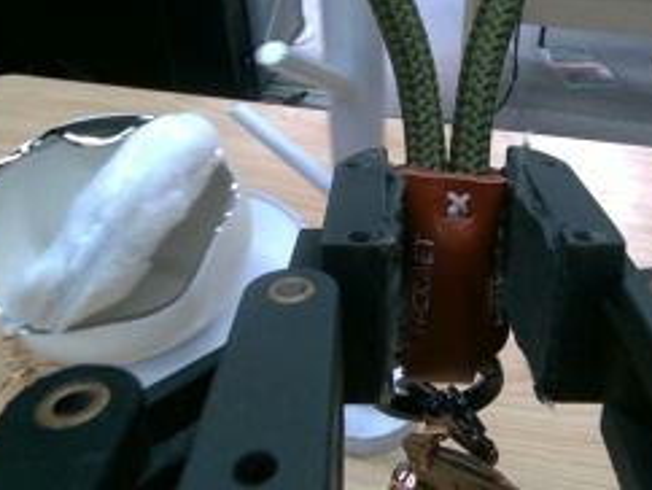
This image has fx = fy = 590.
Vertical direction of the fluffy white puff at 138,197 from the tan leather charm at 453,327 in the frame: up
toward the tan leather charm at 453,327, the camera-relative depth direction for the fluffy white puff at 138,197: closer
Measured against the tan leather charm at 453,327, the fluffy white puff at 138,197 falls to the left in the image.
